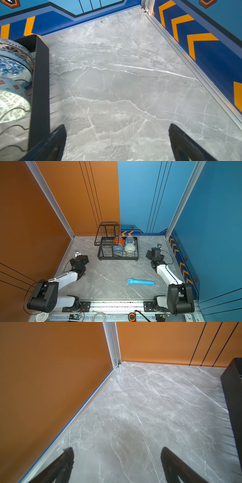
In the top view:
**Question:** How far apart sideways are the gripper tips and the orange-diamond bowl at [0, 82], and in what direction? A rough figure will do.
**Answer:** Just about 21 centimeters left.

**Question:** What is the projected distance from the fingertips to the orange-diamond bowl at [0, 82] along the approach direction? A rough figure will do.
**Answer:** Roughly 10 centimeters.

